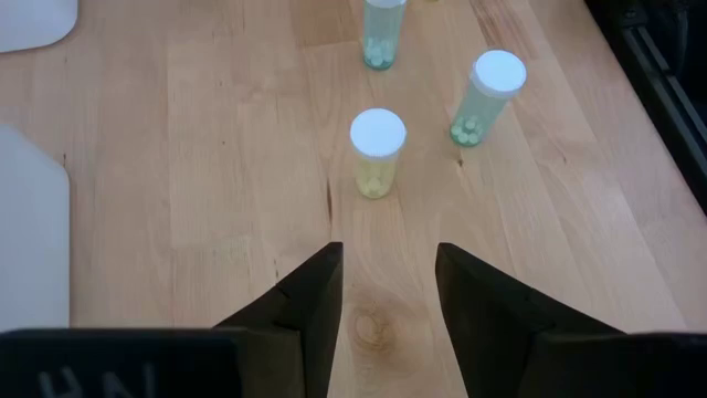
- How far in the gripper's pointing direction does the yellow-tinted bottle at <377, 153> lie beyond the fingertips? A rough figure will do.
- Approx. 0.07 m.
